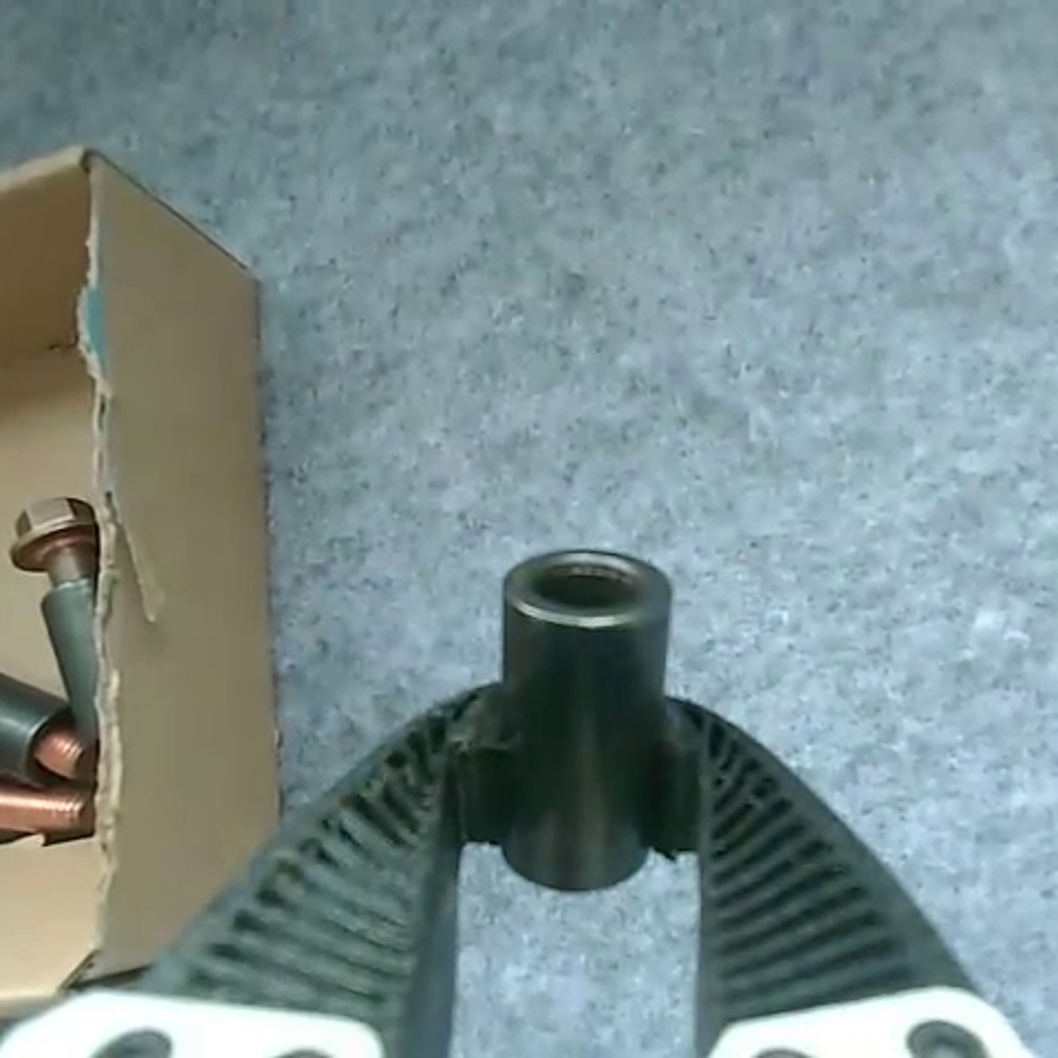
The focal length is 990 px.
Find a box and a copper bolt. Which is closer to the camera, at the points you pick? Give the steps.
Box: at (106, 292), depth ≈ 18.5 cm
Copper bolt: at (56, 530), depth ≈ 21.1 cm
Depths: 18.5 < 21.1
Answer: box
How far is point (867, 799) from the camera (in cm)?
17.1
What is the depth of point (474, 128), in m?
0.231
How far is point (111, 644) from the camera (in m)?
0.166
